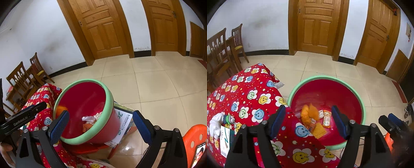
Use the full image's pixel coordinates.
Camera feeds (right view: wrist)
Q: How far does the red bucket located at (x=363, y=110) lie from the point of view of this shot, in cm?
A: 19.3 cm.
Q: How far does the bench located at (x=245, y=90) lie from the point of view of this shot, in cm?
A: 19.3 cm.
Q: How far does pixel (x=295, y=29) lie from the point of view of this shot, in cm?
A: 122.9 cm.
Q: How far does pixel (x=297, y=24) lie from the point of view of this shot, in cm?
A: 121.4 cm.
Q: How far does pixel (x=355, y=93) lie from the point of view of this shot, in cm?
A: 24.2 cm.
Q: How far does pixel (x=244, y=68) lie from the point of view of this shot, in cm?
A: 120.9 cm.
